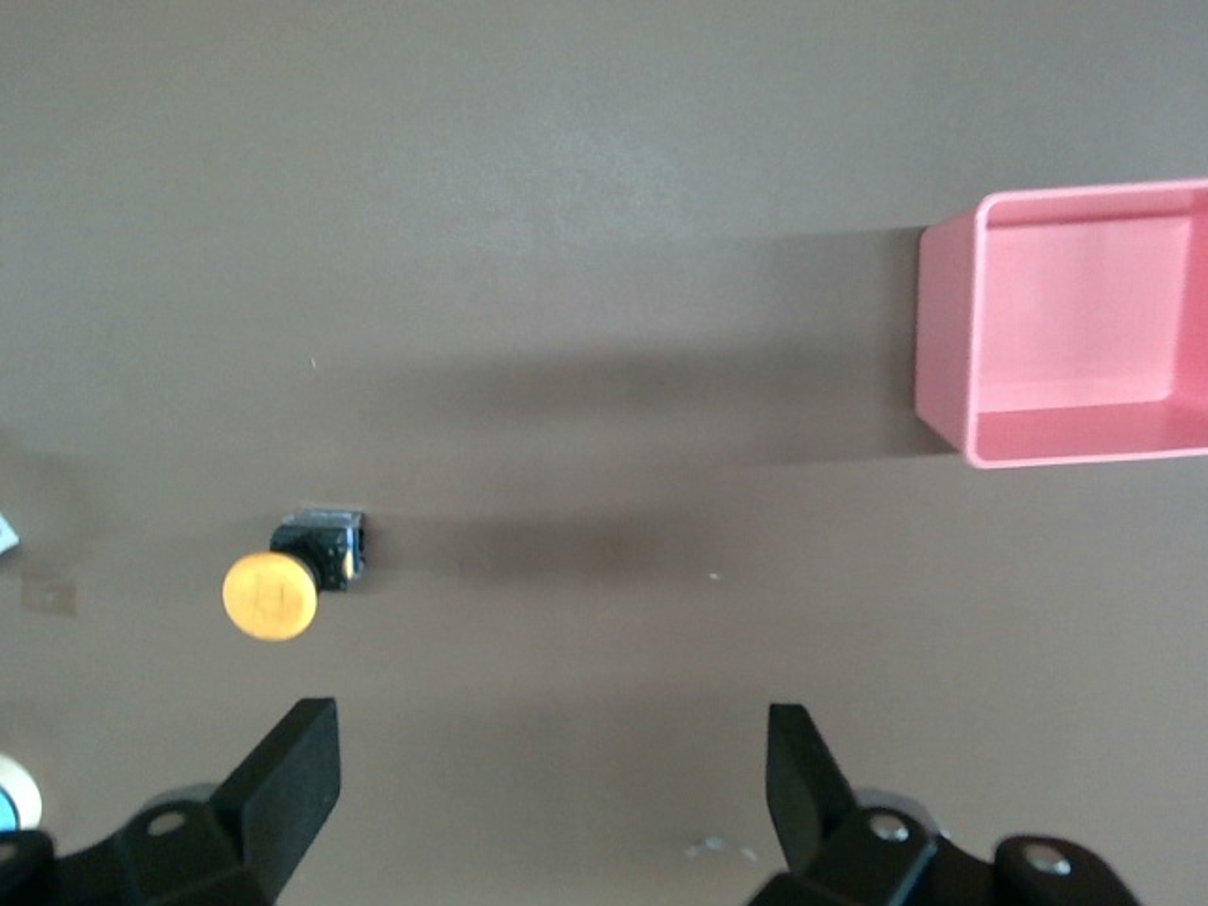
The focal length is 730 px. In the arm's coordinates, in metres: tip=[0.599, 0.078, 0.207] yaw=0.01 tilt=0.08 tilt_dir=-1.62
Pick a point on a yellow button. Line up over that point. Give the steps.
Yellow button: pixel (270, 595)
Spot straight below the gripper: (585, 491)
Gap right in the image ≈ -0.129 m
Gap up in the image ≈ -0.024 m
Image right, in the arm's axes = (cos(yaw), sin(yaw)) = (cos(0.01), sin(0.01)) = (1.000, 0.010)
Image up, in the arm's axes = (-sin(yaw), cos(yaw)) = (-0.010, 1.000)
Move = gap right × image right + gap up × image up = -0.129 × (1.000, 0.010) + (-0.024) × (-0.010, 1.000) = (-0.129, -0.025) m
New position = tip + move = (0.599, 0.078) + (-0.129, -0.025) = (0.470, 0.053) m
Length of the move = √((-0.129)² + (-0.025)²) = 0.131 m
Lined up before the move (within 0.02 m)? 0.131 ≥ 0.02, so no
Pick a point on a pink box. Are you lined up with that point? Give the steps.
Pink box: pixel (1063, 350)
Spot straight below the gripper: (585, 491)
Gap right in the image ≈ 0.239 m
Gap up in the image ≈ 0.070 m
Image right, in the arm's axes = (cos(yaw), sin(yaw)) = (cos(0.01), sin(0.01)) = (1.000, 0.010)
Image up, in the arm's axes = (-sin(yaw), cos(yaw)) = (-0.010, 1.000)
Move = gap right × image right + gap up × image up = 0.239 × (1.000, 0.010) + 0.070 × (-0.010, 1.000) = (0.238, 0.072) m
New position = tip + move = (0.599, 0.078) + (0.238, 0.072) = (0.837, 0.150) m
Length of the move = √(0.238² + 0.072²) = 0.249 m
Lined up (within 0.02 m)? 0.249 ≥ 0.02, so no
